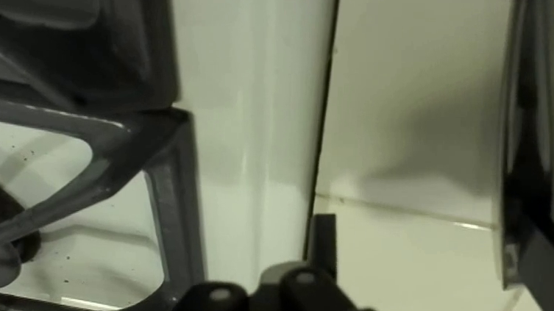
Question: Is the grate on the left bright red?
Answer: No, the grate on the left is dark grey.

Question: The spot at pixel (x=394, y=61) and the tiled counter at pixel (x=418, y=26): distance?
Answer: The distance is about 12 millimeters.

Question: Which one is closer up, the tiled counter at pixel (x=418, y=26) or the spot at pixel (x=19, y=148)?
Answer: The tiled counter at pixel (x=418, y=26), it seems.

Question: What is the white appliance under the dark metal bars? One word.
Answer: Stove

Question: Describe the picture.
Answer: A close view from above shows part of a white stove with dark grates beside a pale tiled surface, with dark gripper parts at the bottom edge.

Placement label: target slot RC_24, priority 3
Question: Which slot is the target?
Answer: The target slot is RC_24.

